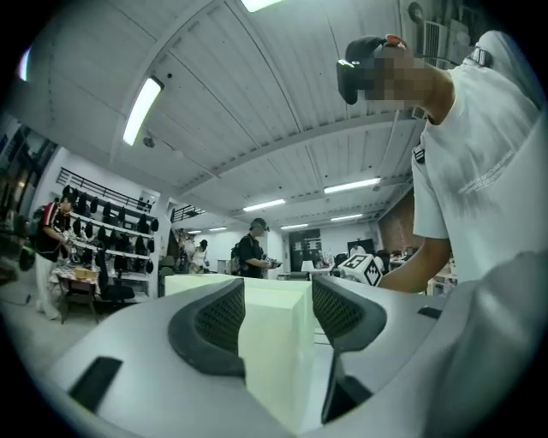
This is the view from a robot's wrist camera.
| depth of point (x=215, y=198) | 369.0 centimetres |
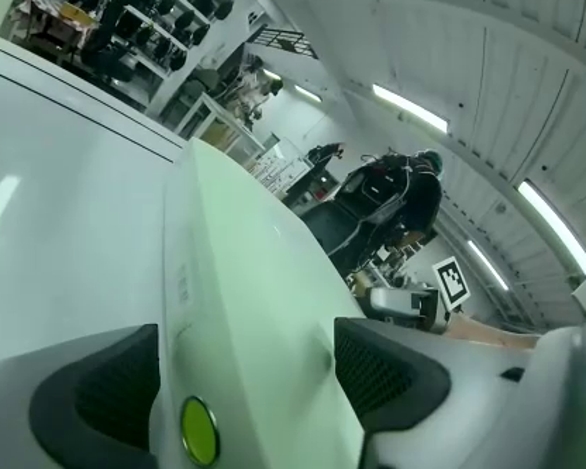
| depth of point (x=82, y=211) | 10.5 centimetres |
